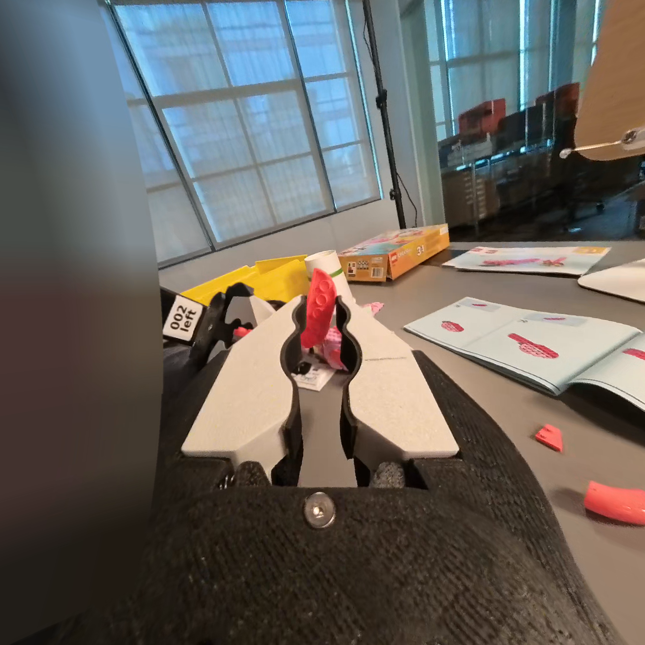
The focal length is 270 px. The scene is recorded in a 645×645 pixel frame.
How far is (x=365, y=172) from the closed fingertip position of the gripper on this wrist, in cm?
383.0

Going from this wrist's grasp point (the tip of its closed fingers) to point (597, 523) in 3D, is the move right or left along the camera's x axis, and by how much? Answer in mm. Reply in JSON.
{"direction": "right", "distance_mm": 148}

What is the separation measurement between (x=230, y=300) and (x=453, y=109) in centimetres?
494.0

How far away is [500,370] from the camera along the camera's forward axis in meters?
0.264

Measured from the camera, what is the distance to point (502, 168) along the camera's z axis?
3.542 meters

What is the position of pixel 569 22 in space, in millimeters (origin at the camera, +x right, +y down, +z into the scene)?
(3734, -4531, 4089)

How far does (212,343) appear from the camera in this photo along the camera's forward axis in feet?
0.806

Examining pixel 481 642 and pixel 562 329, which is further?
pixel 562 329

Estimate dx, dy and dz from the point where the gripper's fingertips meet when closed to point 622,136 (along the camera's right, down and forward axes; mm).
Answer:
(344, -199, 156)

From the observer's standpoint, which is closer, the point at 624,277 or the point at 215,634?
the point at 215,634

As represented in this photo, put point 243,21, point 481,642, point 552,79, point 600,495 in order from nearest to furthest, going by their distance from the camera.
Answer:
point 481,642 → point 600,495 → point 243,21 → point 552,79

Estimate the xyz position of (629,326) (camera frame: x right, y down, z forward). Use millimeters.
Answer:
(296, 4, 261)

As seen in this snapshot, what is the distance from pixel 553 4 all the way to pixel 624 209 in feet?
12.478

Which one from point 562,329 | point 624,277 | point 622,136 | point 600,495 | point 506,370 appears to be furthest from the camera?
point 624,277

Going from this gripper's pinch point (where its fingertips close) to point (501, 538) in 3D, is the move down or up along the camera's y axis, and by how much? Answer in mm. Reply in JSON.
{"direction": "down", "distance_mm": 51}

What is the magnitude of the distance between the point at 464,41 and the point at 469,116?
1.174 meters

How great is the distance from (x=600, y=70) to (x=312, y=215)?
10.381 ft

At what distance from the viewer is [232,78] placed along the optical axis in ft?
8.659

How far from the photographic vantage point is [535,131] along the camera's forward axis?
364.8 centimetres

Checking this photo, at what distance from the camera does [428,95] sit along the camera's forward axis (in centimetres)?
305.8

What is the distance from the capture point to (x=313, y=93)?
2974 mm

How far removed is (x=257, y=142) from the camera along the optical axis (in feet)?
9.383

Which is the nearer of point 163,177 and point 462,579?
point 462,579

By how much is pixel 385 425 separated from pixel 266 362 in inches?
1.68

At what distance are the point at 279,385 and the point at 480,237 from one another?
3.899 meters

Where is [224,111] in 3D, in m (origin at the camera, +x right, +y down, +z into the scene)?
(-0.966, -2.092, 2.677)

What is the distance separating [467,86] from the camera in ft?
12.365
